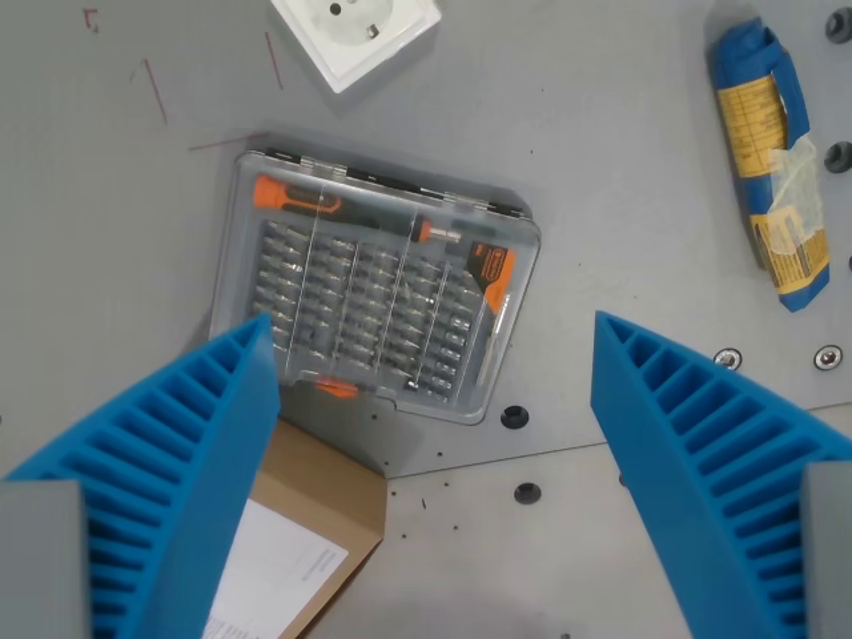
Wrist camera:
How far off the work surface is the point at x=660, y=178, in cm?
0.0 cm.
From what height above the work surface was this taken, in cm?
44.4 cm.
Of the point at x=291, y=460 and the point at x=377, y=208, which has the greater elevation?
The point at x=291, y=460.
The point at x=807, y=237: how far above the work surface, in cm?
2.9 cm.
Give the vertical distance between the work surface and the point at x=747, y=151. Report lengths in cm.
2.3 cm.
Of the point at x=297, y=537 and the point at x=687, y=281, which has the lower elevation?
The point at x=687, y=281.
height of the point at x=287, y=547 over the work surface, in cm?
6.6 cm.
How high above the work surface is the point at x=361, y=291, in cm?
2.1 cm.
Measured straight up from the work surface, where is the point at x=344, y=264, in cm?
2.1 cm.
